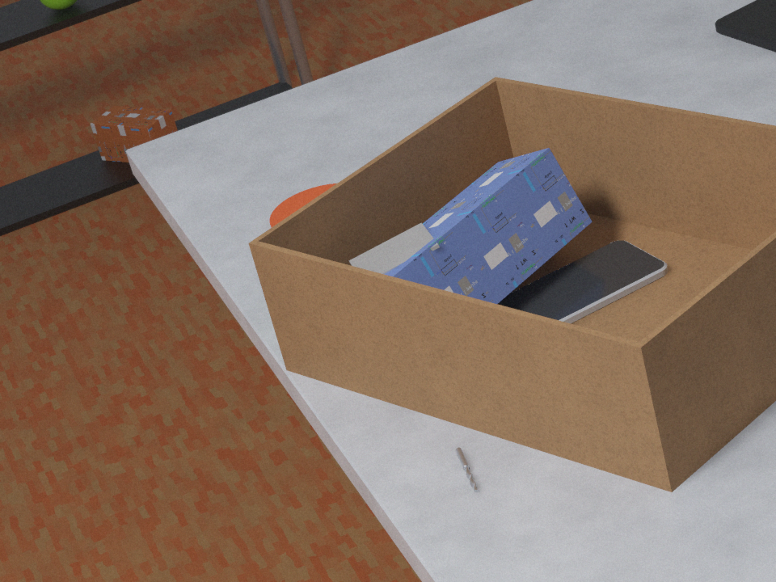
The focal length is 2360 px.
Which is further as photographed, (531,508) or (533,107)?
(533,107)

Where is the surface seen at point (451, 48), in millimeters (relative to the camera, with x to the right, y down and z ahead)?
(65, -248, 2411)

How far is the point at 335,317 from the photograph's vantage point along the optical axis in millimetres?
1828

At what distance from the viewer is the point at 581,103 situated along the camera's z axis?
6.425ft

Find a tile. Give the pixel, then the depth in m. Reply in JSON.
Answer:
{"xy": [394, 250], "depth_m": 1.866}

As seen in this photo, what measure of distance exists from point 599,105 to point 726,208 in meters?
0.138

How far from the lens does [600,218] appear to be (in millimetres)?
2011

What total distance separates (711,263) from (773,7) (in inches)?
18.55

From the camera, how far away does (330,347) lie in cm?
185.5

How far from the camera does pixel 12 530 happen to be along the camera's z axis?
9.923ft

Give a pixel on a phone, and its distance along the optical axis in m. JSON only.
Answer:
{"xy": [588, 283], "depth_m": 1.902}

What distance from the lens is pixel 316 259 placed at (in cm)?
181.1

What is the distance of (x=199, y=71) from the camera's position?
4.224 metres

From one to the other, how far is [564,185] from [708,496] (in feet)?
1.239

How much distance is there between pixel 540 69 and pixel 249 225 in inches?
13.89

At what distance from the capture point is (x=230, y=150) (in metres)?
2.320

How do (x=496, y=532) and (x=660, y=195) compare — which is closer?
(x=496, y=532)

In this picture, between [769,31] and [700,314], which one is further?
[769,31]

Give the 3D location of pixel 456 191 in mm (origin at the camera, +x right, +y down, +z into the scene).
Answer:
(58, -85, 2012)
